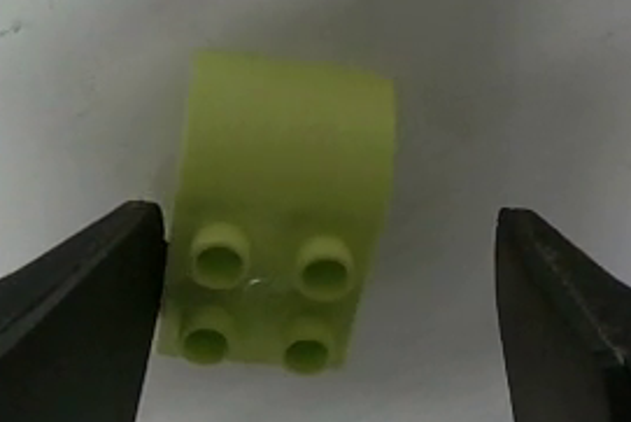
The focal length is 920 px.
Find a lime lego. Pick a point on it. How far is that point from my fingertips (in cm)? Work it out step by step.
Where the fingertips would meet: pixel (324, 228), depth ≈ 14.9 cm
Lime lego: pixel (278, 169), depth ≈ 13.0 cm
Ahead = object depth - fingertip depth = 13.0 - 14.9 = -1.9 cm
Right of the fingertips ≈ -0.6 cm
Down from the fingertips ≈ -1.1 cm
Straight-line distance = sqrt(ahead^2 + right^2 + down^2) = sqrt((-1.9)^2 + (-0.6)^2 + (-1.1)^2) = 2.3 cm
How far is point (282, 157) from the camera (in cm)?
12.9
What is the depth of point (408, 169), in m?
0.157
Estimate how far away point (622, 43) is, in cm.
14.8
